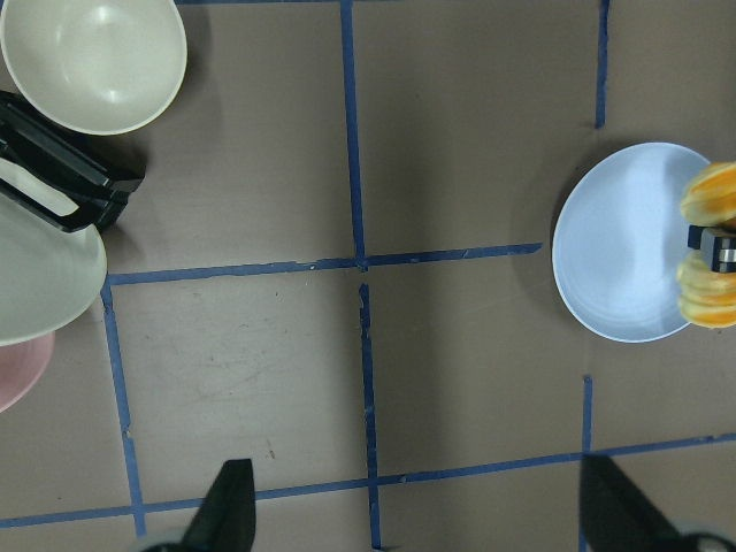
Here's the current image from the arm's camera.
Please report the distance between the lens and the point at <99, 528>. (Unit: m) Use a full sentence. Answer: The camera sees the point at <99, 528> at a depth of 0.542 meters.
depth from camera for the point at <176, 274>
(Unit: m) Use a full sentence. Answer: The point at <176, 274> has a depth from the camera of 0.500 meters.
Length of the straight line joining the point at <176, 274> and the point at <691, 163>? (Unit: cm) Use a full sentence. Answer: A string stretched from the point at <176, 274> to the point at <691, 163> would measure 51.0 centimeters.
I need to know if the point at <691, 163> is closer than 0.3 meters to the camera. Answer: No
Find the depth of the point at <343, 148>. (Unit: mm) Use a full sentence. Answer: In camera coordinates, the point at <343, 148> has a depth of 498 millimeters.
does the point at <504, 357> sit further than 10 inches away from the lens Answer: Yes
